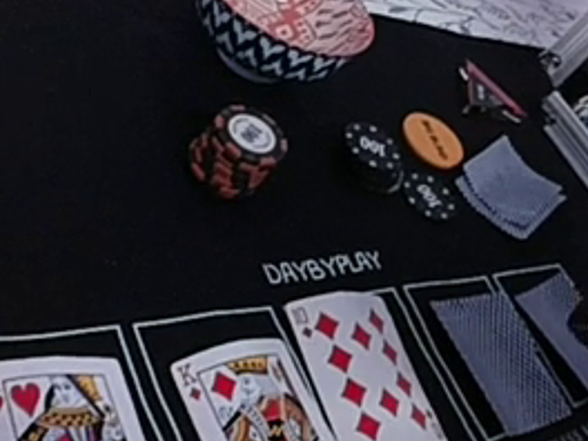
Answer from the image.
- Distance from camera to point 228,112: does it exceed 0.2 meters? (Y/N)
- Y
